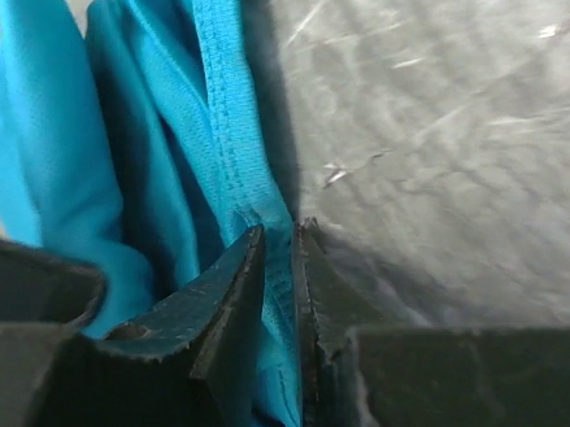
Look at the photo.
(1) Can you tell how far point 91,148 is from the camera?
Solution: 0.170m
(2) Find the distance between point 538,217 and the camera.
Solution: 0.095m
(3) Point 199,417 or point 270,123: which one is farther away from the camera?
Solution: Point 270,123
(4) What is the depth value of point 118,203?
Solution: 0.183m
